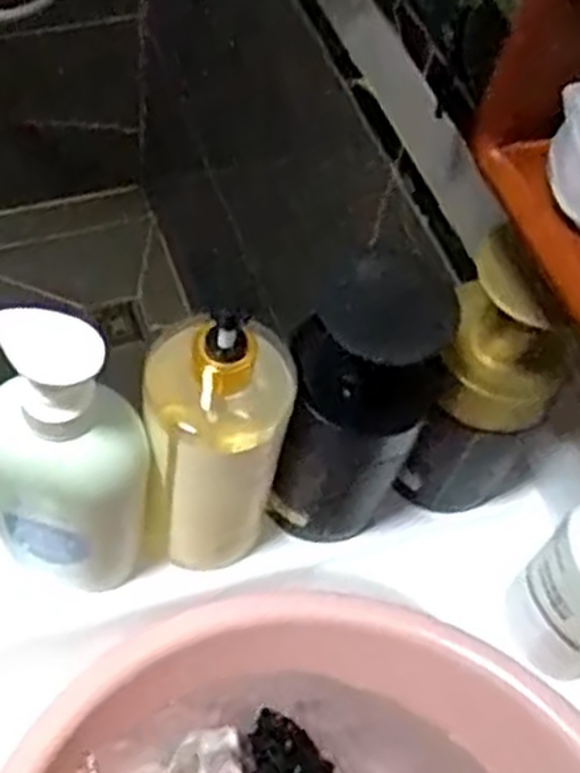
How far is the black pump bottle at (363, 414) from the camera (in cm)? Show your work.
Edge pixels: (398, 252), (310, 541)
True size ≈ 16.9 cm
Size in pixels = sqrt((398 - 310)^2 + (541 - 252)^2) = 302 px
Focal length ≈ 960 px
Distance from the camera = focal length * true size / size in pixels = 960 * 16.9 / 302 = 53.7 cm
